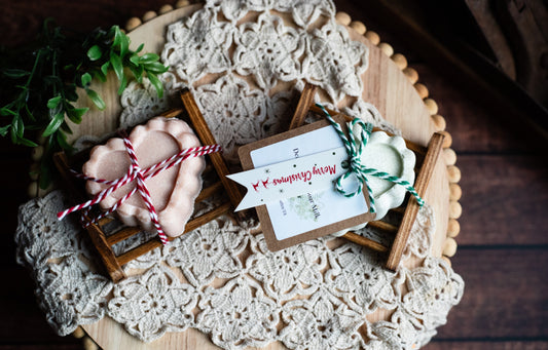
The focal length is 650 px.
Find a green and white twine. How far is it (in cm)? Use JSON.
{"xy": [357, 164], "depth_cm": 40.8}
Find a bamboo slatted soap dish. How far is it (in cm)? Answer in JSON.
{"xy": [128, 233], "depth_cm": 42.0}
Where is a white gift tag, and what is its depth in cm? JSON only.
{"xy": [291, 178], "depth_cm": 41.1}
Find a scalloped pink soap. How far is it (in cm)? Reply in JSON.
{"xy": [159, 186], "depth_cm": 41.4}
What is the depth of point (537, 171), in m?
0.549
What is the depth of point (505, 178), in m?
0.548
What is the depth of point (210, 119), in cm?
44.7
